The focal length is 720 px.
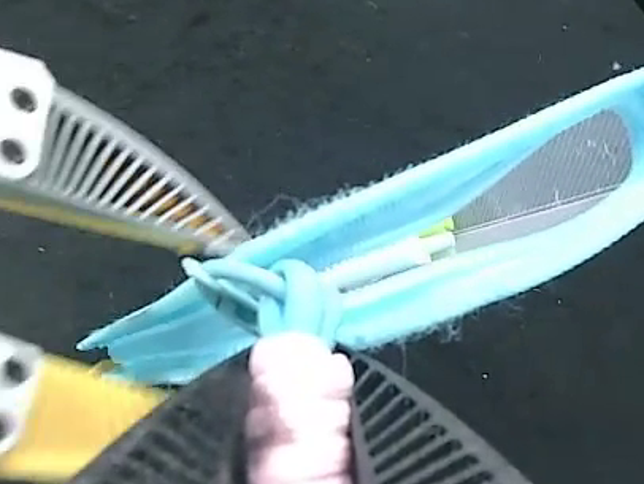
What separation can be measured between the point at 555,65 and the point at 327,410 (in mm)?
374

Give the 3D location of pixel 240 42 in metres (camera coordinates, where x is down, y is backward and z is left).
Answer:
(-0.106, -0.383, 0.043)

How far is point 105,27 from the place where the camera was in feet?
1.202

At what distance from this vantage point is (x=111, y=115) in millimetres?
349

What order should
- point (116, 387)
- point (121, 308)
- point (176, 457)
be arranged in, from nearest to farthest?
point (176, 457) → point (116, 387) → point (121, 308)

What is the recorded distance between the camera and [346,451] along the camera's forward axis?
0.107m

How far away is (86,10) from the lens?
36.8cm

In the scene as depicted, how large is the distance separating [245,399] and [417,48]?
0.335 m

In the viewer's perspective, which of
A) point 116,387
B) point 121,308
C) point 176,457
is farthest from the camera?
point 121,308

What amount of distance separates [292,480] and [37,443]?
60mm

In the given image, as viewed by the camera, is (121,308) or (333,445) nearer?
(333,445)

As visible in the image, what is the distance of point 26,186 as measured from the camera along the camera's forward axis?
14.7cm

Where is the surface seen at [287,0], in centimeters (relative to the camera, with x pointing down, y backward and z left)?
(-13.4, -40.0, 1.9)

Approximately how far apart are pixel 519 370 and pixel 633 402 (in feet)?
0.207

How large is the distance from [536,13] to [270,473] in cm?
40.6

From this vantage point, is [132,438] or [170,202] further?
[170,202]

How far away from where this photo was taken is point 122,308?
1.043 ft

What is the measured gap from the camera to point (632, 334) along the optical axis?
0.376 m

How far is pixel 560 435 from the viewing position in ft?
1.135

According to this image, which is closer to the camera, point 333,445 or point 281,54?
point 333,445

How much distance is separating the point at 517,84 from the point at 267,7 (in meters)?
0.151

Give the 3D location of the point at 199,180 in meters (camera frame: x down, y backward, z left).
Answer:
(-0.030, -0.349, 0.059)

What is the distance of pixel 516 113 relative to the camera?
410 mm
